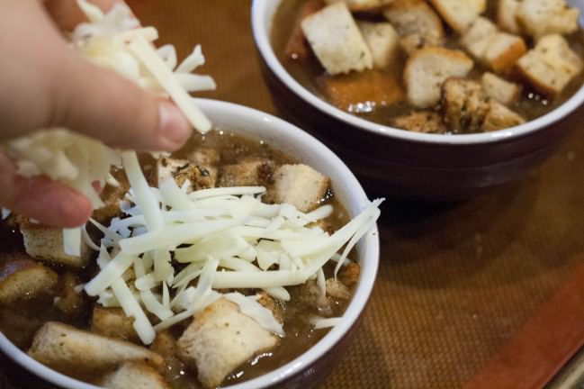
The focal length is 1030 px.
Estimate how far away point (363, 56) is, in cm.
38.2
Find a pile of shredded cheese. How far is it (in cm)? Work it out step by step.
Position in the image: (211, 251)
Edge pixels: (98, 259), (373, 224)
Apparent span = √((373 - 98)² + (259 - 224)²) = 277 px
True span ≈ 7.8 cm
Distance = focal length × true span / apparent span = 1030 × 7.8 / 277 = 29.0 cm
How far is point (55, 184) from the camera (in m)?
0.246
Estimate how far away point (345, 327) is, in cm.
28.2
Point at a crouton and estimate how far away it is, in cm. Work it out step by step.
Position in the image: (85, 350)
Edge pixels: (33, 343), (163, 359)
Apparent span = √((163 - 33)² + (359 - 343)²) = 131 px
True span ≈ 3.5 cm
Distance = focal length × true span / apparent span = 1030 × 3.5 / 131 = 27.5 cm
